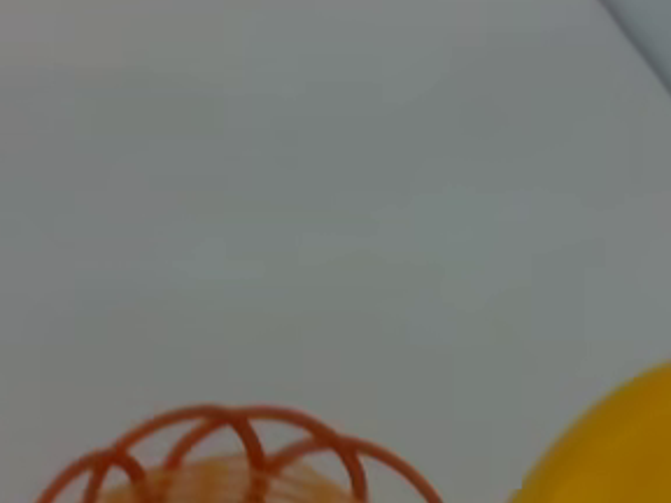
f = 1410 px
The spot at pixel 311,459 is at a depth of 15 inches.
The spot at pixel 555,173 is at a depth of 19 inches.
The spot at pixel 364,59 is at a depth of 20 inches.
The spot at pixel 485,450 is at a depth of 16 inches.
The spot at pixel 287,438 is at a depth of 15 inches.
The spot at pixel 359,196 is at a depth of 18 inches.
